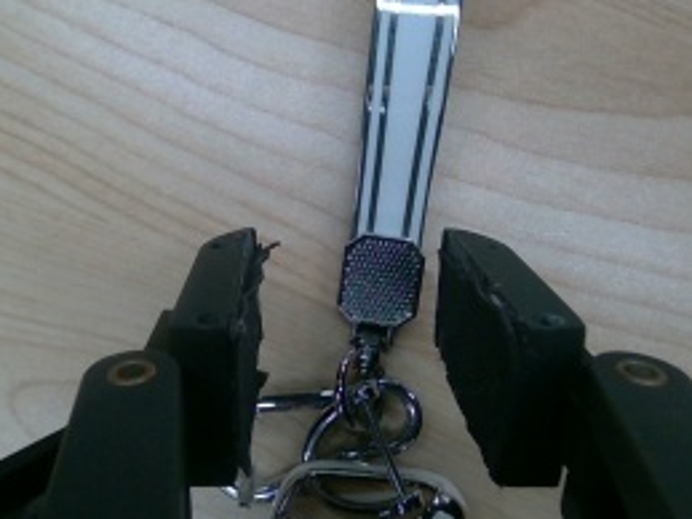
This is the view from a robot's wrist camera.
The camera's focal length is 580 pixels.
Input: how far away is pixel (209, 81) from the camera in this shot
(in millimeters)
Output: It's roughly 127 millimeters from the lens.
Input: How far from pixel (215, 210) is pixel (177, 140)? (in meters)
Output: I'd say 0.018 meters.
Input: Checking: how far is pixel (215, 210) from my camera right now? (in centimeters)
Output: That's 12.6 centimeters.
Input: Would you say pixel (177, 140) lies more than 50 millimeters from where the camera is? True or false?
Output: True.
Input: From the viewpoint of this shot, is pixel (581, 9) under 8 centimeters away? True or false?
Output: False.
